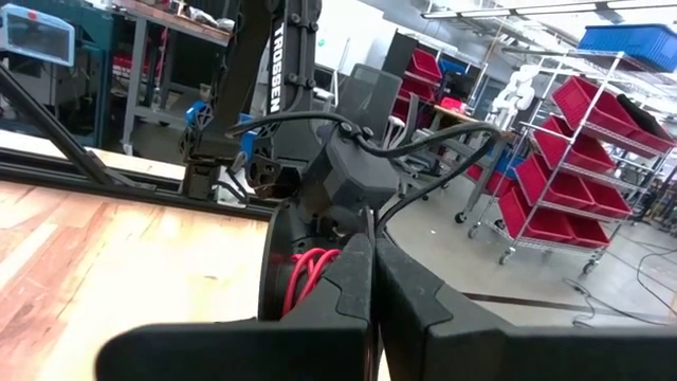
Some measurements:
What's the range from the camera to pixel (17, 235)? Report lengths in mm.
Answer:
About 405 mm from the camera.
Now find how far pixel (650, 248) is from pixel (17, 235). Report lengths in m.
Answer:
About 6.200 m apart.
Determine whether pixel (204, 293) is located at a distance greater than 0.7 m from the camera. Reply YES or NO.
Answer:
NO
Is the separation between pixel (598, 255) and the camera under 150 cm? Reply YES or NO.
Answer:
NO
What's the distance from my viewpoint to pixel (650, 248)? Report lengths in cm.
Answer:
Somewhere near 455.8 cm.
